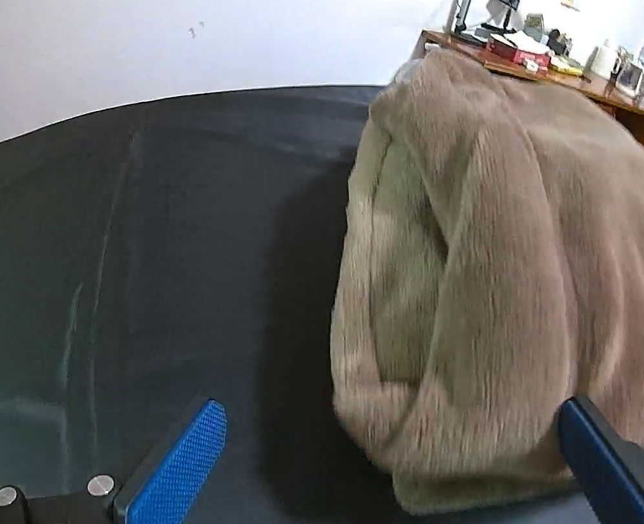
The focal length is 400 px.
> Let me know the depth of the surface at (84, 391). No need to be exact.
17cm
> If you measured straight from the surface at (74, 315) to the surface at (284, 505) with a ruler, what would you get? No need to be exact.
16cm
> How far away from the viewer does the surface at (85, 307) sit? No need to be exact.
21cm
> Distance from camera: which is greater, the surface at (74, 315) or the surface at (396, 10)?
the surface at (396, 10)
